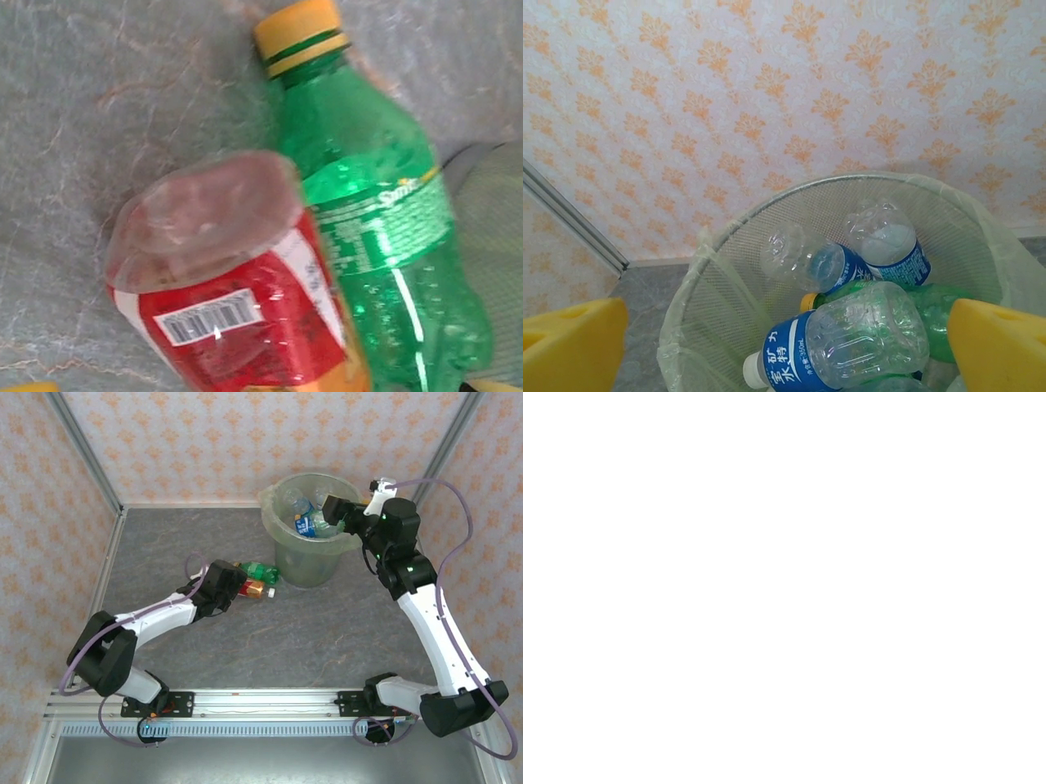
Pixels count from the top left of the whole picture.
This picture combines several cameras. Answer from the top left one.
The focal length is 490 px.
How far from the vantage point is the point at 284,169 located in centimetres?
14.2

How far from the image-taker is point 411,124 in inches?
7.03

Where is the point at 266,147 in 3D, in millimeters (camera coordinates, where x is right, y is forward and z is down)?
(2, 199, -19)

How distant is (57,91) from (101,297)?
0.216 ft

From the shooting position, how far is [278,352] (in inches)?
5.10

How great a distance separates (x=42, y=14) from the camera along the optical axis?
13.7 cm

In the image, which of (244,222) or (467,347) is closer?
(244,222)

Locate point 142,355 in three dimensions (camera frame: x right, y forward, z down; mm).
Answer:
(-42, 169, 57)

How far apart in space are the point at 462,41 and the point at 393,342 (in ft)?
0.63

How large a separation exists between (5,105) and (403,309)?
0.15m

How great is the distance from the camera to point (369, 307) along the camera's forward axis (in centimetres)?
18.0

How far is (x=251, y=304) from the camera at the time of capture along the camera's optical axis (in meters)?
0.12

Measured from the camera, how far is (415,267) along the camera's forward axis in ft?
0.57

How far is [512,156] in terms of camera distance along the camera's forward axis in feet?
0.93

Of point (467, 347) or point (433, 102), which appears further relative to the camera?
point (433, 102)

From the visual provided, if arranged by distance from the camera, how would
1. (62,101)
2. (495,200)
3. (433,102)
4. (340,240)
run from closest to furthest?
(62,101), (340,240), (495,200), (433,102)
